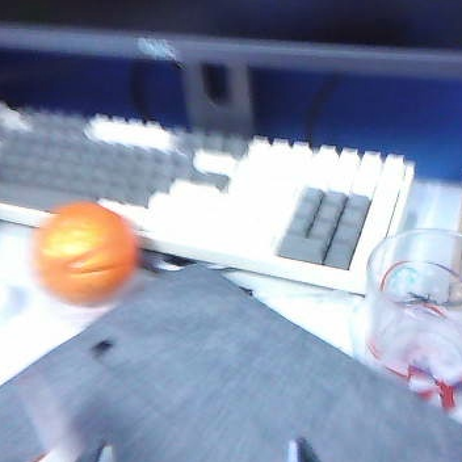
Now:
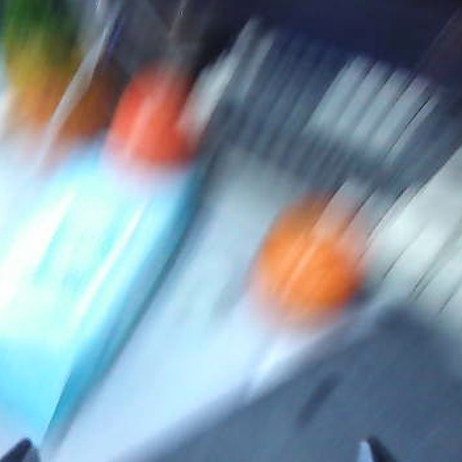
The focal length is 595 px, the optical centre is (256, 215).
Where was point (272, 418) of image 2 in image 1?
[58, 377]
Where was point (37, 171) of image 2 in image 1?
out of view
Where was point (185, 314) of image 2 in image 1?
out of view
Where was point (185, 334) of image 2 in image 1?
out of view
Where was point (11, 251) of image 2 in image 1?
out of view
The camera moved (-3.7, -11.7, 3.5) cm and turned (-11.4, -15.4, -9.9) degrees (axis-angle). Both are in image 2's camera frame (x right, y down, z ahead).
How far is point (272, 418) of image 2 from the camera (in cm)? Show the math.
In image 1: (58, 377)
Lens distortion: small
Without the rotation = (58, 377) rotated by (11.4, 15.4, 9.9) degrees = (215, 230)
Shift in y = 230 - 418 = -188 px
Pixels from centre = 230 - 215 = 15 px
Depth = (focal length * move down - pixels from centre * move ahead) / shift = (595 * (-11.7) - 15 * 3.5) / (-188) = (-6961.5 - 52.5) / (-188) = -7014 / (-188) = 37.3 cm
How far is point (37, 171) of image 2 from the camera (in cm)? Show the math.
In image 1: out of view, so can't triangulate
Estimated depth ~ 60.0 cm
